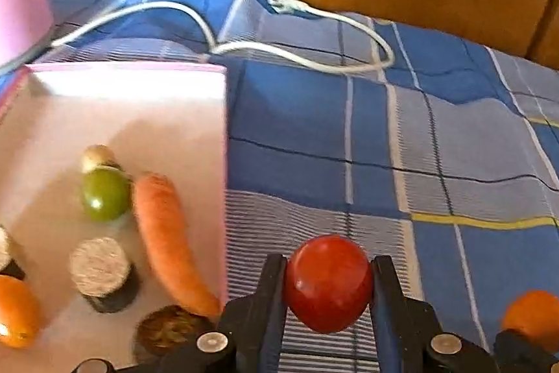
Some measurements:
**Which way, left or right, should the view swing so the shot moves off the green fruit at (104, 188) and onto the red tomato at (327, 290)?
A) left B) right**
B) right

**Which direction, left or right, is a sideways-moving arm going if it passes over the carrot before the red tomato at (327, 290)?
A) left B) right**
B) right

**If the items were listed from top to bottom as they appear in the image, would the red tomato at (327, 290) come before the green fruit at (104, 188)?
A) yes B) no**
B) no

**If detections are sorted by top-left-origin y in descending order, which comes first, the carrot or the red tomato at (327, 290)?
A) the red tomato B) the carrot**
A) the red tomato

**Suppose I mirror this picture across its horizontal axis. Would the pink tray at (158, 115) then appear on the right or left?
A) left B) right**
A) left

